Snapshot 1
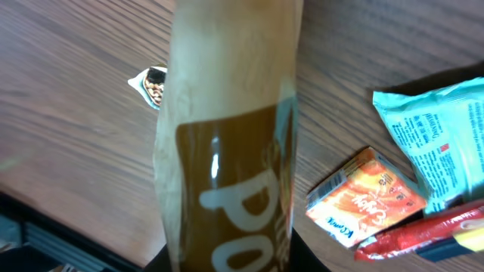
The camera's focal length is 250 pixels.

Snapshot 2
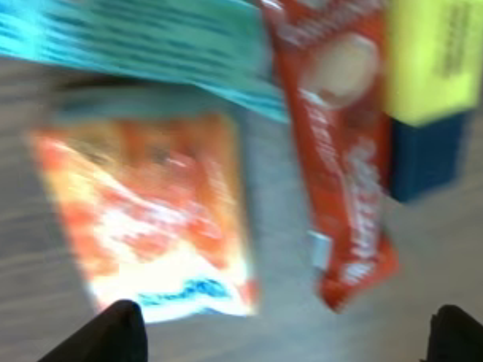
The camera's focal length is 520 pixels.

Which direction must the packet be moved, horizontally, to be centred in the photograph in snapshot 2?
right
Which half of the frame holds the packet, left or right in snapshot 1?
right
